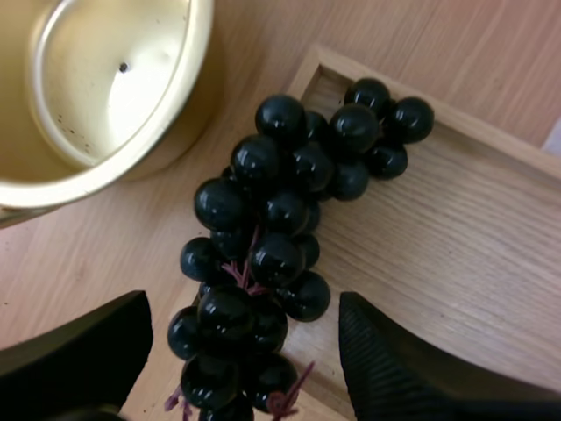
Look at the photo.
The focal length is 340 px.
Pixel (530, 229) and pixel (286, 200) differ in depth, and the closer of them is pixel (286, 200).
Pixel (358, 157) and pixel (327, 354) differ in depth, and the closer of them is pixel (358, 157).
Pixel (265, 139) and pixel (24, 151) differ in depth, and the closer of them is pixel (265, 139).
